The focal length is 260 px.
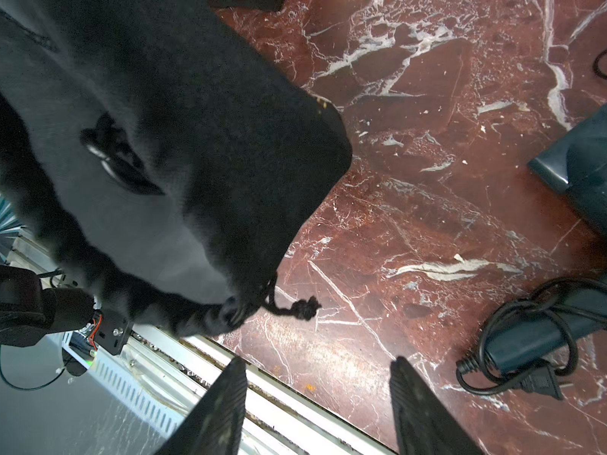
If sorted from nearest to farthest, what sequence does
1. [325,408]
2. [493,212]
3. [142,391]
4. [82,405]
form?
[493,212], [325,408], [142,391], [82,405]

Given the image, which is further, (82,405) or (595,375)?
(82,405)

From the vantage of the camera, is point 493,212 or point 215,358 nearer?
point 493,212

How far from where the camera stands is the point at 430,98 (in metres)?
0.306

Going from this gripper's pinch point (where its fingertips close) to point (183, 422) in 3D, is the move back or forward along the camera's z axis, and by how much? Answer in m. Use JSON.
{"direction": "back", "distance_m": 0.027}

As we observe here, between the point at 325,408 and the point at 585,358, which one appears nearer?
the point at 585,358

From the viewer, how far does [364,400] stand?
280 millimetres

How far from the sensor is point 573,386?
0.216 metres

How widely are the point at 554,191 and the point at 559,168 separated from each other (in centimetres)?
3.5

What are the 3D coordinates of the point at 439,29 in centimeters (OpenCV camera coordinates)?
(17.5, -23.7, 31.5)

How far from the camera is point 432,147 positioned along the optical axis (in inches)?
11.62

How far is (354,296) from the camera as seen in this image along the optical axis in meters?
0.302

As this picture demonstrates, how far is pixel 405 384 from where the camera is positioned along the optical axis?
0.257 feet

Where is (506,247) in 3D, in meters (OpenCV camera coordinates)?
(0.209, 0.019, 0.252)

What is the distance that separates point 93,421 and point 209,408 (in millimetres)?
509

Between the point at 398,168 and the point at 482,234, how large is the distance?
115mm

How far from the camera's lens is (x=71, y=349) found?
1.535 ft

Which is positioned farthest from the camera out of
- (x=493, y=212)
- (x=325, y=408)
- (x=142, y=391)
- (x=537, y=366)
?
(x=142, y=391)

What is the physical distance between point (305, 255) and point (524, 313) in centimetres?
22.6

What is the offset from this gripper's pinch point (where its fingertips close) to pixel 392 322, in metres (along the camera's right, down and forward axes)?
(0.094, 0.049, 0.186)

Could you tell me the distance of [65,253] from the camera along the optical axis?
13.7 cm

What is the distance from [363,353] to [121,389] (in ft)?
1.232

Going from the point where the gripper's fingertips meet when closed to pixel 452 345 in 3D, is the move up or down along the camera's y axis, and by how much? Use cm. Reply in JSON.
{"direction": "down", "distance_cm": 6.4}

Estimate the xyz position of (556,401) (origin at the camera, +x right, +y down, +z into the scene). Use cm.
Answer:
(22.8, 14.5, 21.9)

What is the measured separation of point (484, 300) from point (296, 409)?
24.0cm

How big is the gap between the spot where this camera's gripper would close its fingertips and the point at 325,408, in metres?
0.245

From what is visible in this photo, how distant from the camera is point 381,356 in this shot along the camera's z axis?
280mm
